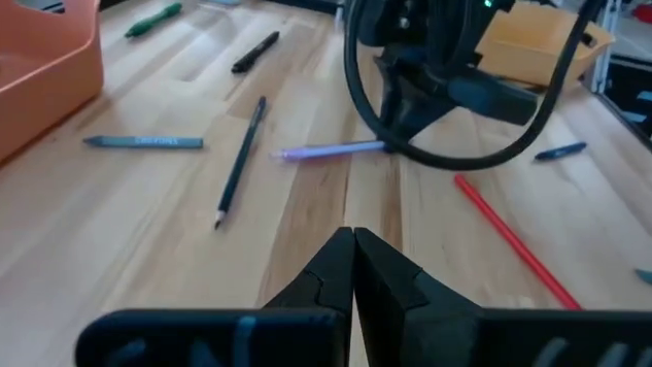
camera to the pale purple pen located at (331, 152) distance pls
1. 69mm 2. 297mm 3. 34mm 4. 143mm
2
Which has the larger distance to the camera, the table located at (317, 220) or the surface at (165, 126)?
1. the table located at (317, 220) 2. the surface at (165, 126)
2
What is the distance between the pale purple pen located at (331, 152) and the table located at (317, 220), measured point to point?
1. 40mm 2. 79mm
2
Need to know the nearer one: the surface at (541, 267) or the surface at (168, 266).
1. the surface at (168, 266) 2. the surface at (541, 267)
1
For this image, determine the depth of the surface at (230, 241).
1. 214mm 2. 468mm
1
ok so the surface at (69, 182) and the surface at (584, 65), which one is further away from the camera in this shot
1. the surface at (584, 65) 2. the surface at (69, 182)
1
